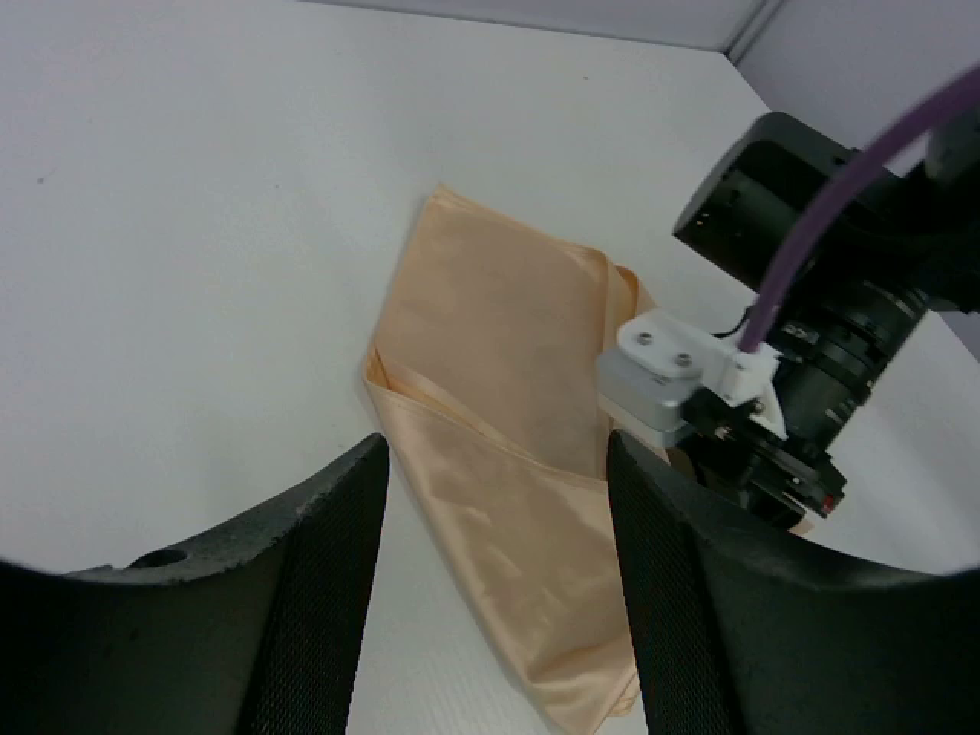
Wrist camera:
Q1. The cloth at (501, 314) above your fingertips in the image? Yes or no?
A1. Yes

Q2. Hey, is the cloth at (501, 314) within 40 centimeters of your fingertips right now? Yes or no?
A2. Yes

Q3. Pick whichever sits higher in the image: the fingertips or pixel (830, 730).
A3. The fingertips

